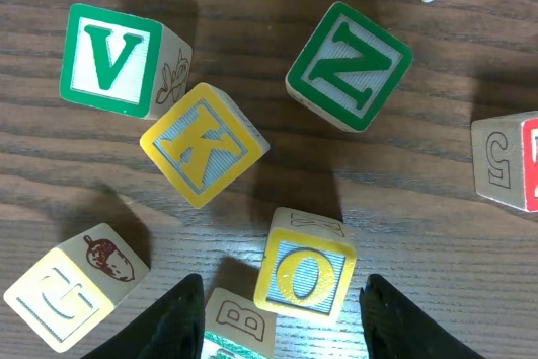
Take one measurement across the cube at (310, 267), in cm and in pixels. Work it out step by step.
Physical span: about 3.0 cm
Edges: (264, 256), (351, 277)
Apparent span = sqrt((351 - 264)^2 + (277 - 256)^2) = 89 px
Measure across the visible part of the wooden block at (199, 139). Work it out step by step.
Physical span: about 3.0 cm
Edges: (172, 107), (233, 179)
Apparent span = sqrt((233 - 172)^2 + (179 - 107)^2) = 94 px
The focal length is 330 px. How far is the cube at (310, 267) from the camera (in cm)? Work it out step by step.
Distance from the camera = focal length * physical span / apparent span = 330 * 3.0 / 89 = 11.1 cm
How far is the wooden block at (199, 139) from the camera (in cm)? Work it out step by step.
Distance from the camera = focal length * physical span / apparent span = 330 * 3.0 / 94 = 10.5 cm
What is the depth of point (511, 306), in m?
0.141
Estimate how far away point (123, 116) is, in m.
0.135
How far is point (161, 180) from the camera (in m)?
0.138
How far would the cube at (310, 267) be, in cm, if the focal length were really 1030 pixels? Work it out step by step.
Distance from the camera = focal length * physical span / apparent span = 1030 * 3.0 / 89 = 34.7 cm
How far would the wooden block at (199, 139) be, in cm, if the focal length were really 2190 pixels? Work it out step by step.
Distance from the camera = focal length * physical span / apparent span = 2190 * 3.0 / 94 = 69.9 cm
